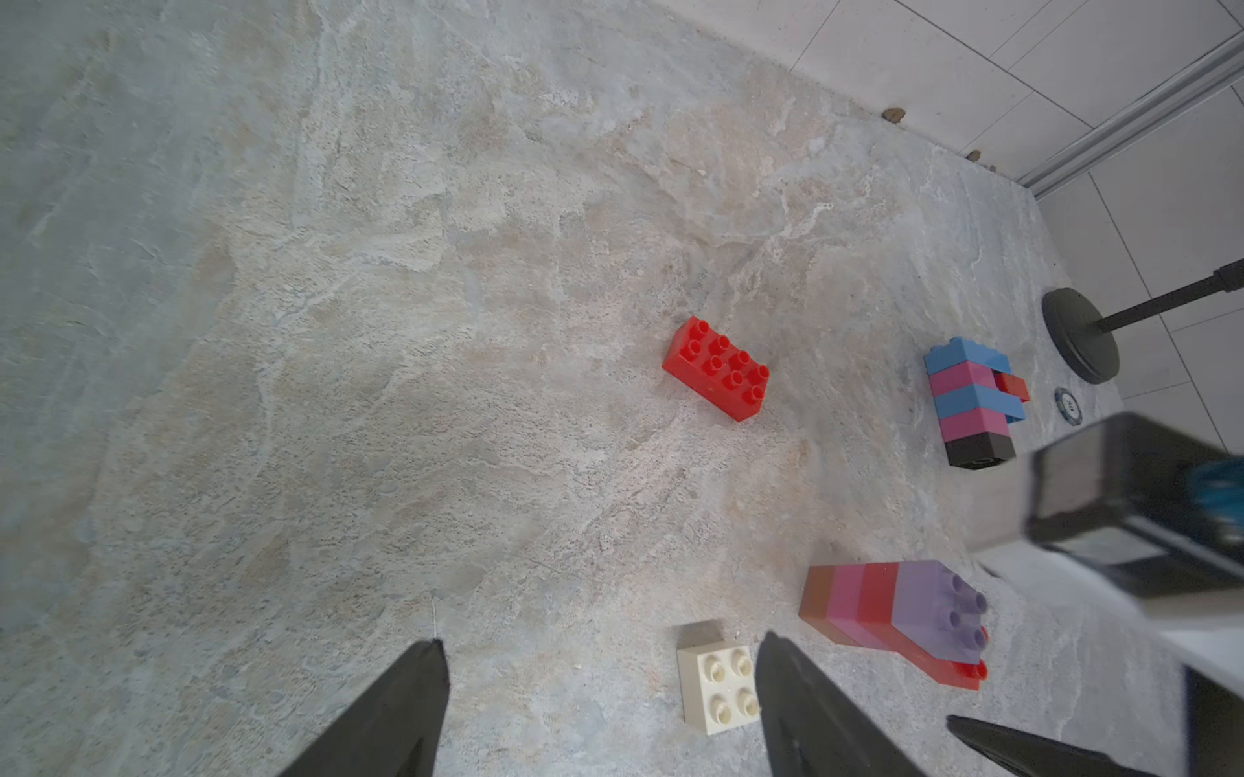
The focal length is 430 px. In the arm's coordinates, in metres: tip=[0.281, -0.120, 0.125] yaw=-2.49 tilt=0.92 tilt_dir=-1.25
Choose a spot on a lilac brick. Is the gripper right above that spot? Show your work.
Lilac brick: at (939, 605)
Spot straight below the gripper: (505, 625)
Gap right in the picture ≈ 0.178 m
Gap up in the picture ≈ 0.006 m
Picture right, in the arm's axes = (cos(yaw), sin(yaw)) = (cos(-2.49), sin(-2.49)) = (-0.795, -0.606)
Picture up, in the arm's axes = (-sin(yaw), cos(yaw)) = (0.606, -0.795)
Move = gap right · picture right + gap up · picture up = 0.178 · (-0.795, -0.606) + 0.006 · (0.606, -0.795) = (-0.138, -0.113) m
New position = tip + move = (0.281, -0.120) + (-0.138, -0.113) = (0.143, -0.233) m
Length of the move = √((-0.138)² + (-0.113)²) = 0.178 m
Lined up (within 0.02 m)? 0.178 ≥ 0.02, so no
